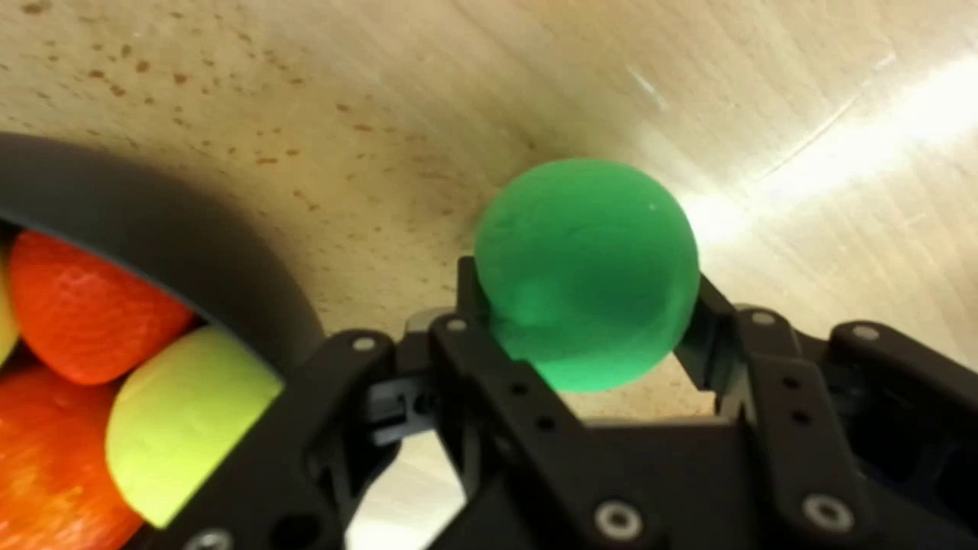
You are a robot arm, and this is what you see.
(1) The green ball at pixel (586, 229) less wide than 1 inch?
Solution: No
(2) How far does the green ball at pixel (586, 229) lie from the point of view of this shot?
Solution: About 13.0 centimeters
